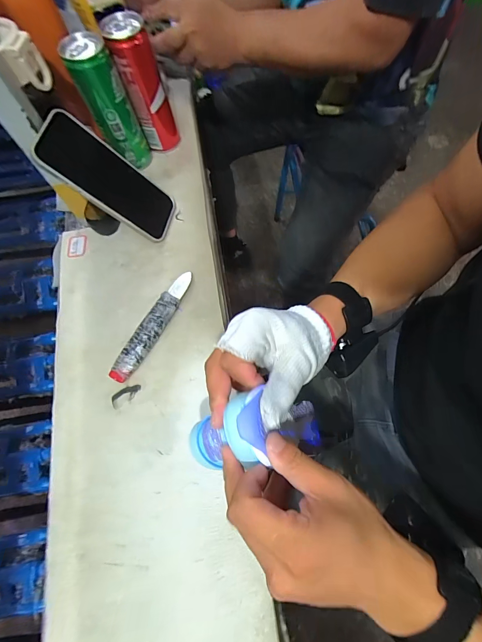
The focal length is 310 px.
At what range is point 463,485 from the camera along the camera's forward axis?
275mm

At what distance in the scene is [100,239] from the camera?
0.513 metres

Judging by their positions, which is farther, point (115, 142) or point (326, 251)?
point (326, 251)

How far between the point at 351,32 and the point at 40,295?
0.619m

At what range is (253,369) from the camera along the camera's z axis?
26.0 centimetres

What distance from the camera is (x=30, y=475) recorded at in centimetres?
43.0

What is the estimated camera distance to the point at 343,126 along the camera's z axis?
27.06 inches

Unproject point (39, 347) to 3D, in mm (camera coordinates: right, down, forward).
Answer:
(-303, 50, 519)

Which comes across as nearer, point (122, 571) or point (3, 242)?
point (122, 571)

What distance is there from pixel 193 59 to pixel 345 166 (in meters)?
0.326

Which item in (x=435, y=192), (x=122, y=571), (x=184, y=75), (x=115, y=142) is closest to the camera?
(x=122, y=571)

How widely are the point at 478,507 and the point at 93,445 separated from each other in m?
0.430

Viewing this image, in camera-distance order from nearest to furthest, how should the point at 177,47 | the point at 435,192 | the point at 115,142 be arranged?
the point at 435,192
the point at 115,142
the point at 177,47

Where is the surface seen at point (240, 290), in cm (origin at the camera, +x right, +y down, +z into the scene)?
(1.0, -10.5, 129.7)

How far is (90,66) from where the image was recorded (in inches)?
17.74

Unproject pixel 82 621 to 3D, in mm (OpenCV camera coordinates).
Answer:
(-156, 299, 289)

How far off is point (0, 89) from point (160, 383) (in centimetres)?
33.9

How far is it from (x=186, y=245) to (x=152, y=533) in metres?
0.375

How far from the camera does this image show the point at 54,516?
1.134 ft

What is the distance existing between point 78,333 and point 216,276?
0.644 ft

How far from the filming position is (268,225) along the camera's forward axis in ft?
4.614

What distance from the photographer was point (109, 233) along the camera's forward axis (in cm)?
51.3

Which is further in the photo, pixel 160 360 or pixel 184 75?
pixel 184 75
